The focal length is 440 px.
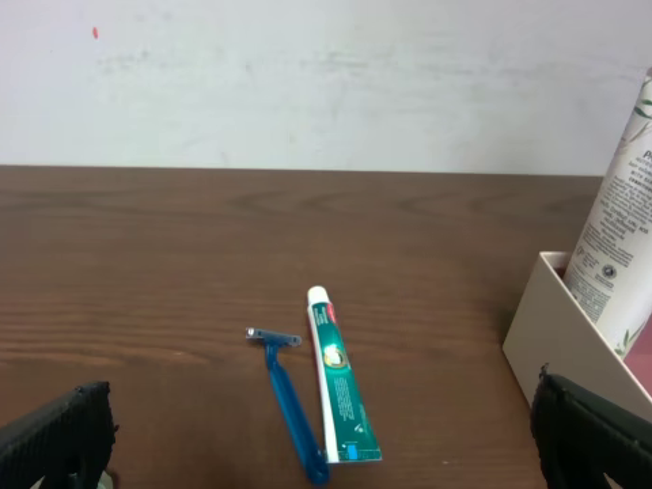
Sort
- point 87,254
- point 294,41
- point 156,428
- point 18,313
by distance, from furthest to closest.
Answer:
point 294,41 > point 87,254 > point 18,313 > point 156,428

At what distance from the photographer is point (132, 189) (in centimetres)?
53.2

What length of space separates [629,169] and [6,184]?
2.047 feet

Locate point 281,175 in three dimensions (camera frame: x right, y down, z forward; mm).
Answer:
(-60, -92, 593)

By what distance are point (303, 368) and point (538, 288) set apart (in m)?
0.169

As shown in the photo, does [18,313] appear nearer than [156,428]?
No

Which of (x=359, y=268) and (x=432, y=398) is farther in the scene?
(x=359, y=268)

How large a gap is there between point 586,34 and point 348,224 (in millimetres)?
381

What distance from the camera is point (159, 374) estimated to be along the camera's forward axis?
0.303 metres

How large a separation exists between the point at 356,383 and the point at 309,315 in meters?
0.076

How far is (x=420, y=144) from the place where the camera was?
60.5 centimetres

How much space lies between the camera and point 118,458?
250mm

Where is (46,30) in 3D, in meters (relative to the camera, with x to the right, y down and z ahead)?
(-0.317, -0.243, 0.488)

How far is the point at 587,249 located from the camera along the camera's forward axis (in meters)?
0.262

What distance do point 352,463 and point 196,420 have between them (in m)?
0.101

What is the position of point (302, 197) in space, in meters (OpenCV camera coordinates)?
(-0.030, -0.058, 0.543)

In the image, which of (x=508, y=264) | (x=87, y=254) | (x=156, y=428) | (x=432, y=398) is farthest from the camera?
(x=508, y=264)

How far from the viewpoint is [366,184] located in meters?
0.585

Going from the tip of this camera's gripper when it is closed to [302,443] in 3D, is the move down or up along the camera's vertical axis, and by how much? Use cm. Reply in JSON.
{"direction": "down", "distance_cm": 8.6}

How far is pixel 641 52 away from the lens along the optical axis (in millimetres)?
565

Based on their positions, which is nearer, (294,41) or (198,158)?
(294,41)

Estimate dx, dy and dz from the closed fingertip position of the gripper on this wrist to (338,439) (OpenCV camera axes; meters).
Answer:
(0.011, 0.082, 0.166)

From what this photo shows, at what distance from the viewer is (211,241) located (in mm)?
449

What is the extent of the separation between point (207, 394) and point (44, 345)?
0.435ft

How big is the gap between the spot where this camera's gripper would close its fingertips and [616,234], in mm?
224

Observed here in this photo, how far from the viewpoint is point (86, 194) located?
51.4 cm

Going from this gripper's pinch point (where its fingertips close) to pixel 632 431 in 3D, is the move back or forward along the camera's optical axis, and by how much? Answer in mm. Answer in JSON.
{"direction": "back", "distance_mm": 30}
